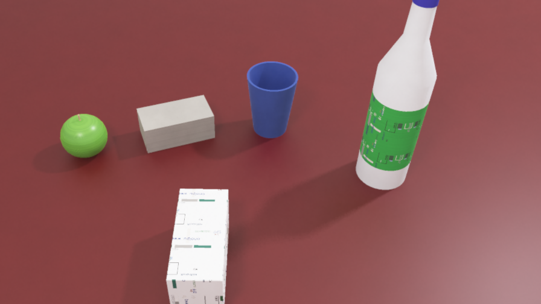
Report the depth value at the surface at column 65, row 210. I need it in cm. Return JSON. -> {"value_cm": 73.4}
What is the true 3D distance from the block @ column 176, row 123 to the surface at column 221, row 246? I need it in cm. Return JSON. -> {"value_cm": 26.2}
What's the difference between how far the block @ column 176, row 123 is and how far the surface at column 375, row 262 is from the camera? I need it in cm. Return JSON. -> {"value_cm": 11.6}
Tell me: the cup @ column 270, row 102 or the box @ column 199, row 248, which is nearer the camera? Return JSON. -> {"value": "box"}
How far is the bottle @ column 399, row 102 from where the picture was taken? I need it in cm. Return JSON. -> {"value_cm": 67.6}
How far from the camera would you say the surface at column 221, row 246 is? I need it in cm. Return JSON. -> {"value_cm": 61.4}
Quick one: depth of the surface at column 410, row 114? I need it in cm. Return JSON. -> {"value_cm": 68.8}
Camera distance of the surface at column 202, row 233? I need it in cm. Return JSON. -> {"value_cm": 62.6}
